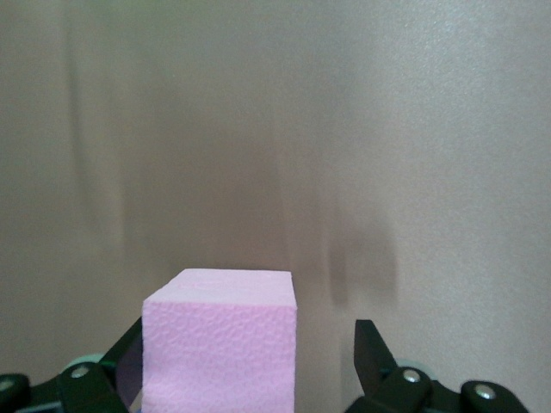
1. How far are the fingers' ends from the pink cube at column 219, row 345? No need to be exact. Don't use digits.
Four centimetres
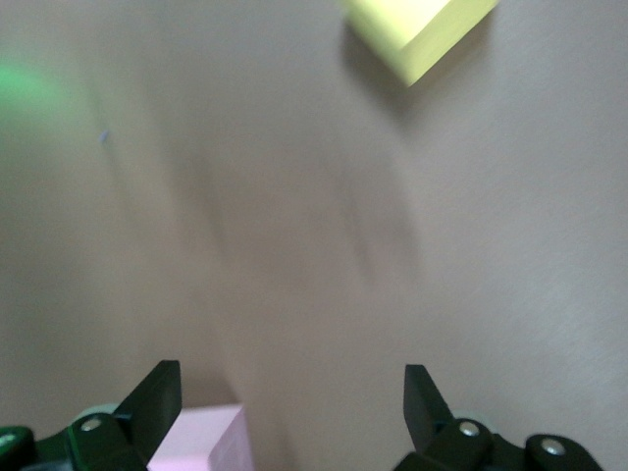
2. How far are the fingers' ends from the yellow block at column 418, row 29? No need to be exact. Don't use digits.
Seventeen centimetres
